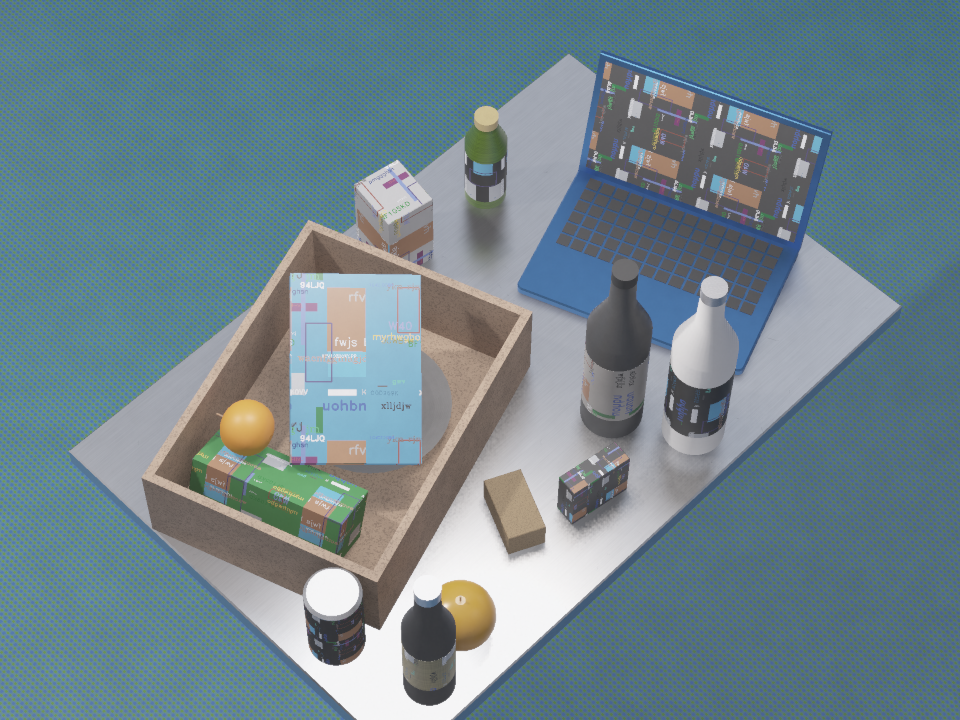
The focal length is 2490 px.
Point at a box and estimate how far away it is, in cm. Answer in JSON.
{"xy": [282, 494], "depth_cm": 283.4}
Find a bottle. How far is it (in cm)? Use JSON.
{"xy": [428, 645], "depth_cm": 267.3}
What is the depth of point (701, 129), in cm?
306.9
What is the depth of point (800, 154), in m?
3.031
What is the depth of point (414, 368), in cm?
289.0
